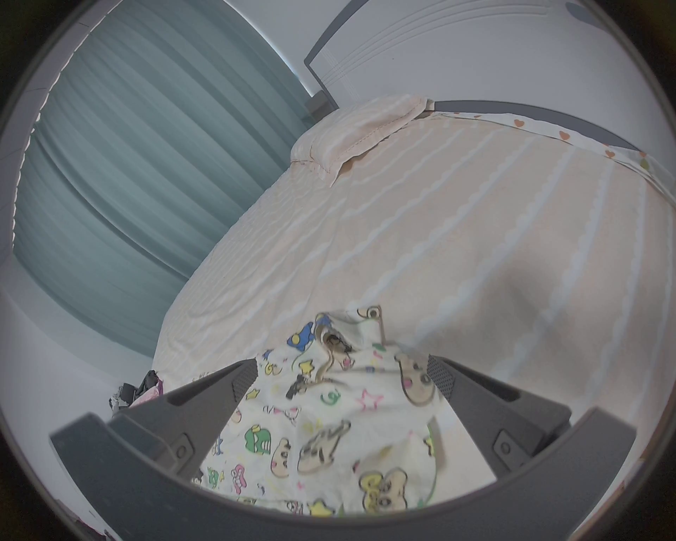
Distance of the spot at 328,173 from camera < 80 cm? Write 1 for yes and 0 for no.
1

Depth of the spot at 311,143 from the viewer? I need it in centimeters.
The camera is 58.6 cm from the spot at 311,143.

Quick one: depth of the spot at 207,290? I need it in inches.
It's about 25.2 in away.

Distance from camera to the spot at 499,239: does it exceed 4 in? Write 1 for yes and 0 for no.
1

